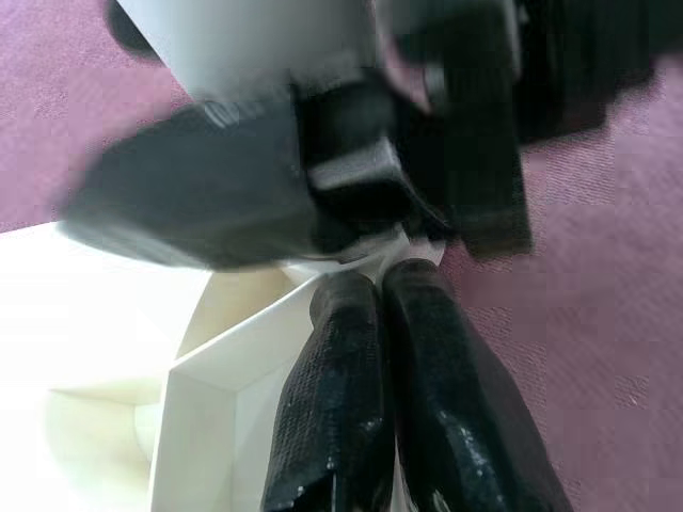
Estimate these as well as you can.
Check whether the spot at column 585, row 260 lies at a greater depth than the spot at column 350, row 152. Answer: Yes
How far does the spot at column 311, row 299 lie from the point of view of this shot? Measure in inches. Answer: 4.0
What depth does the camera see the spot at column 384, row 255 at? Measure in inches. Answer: 3.8
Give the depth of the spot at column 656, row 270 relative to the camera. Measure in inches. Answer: 5.3
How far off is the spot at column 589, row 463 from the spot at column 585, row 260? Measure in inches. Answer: 2.5
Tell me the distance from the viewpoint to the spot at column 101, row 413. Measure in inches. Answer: 6.9
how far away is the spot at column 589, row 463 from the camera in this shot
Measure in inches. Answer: 4.7
